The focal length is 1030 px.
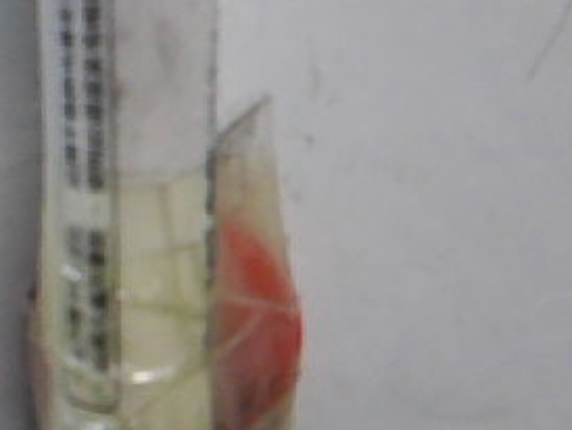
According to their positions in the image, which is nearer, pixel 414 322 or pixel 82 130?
pixel 82 130

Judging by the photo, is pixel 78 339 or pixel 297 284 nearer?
pixel 78 339

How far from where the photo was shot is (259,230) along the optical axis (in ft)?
0.360

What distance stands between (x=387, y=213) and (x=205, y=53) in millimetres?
39

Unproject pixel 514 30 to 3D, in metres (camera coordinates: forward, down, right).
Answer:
(0.116, -0.020, 0.024)

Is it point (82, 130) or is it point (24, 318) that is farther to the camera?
point (24, 318)

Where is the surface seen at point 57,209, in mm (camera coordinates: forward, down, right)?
(87, 0, -20)

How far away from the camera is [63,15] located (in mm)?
82

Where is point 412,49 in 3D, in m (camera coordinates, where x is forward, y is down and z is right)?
(0.114, -0.018, 0.013)

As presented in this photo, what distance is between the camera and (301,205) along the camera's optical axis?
116 mm

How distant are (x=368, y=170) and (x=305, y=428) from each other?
0.032 meters

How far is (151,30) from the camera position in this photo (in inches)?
3.22

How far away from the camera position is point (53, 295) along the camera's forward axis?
0.090 metres

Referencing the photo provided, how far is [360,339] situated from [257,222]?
0.070 feet

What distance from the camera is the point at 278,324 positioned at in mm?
108

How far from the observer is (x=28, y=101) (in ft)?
0.349

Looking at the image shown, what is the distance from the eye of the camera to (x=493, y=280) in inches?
4.85

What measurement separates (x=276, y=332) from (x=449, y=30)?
0.038m

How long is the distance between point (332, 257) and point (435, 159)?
0.051 feet

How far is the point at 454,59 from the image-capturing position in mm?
115
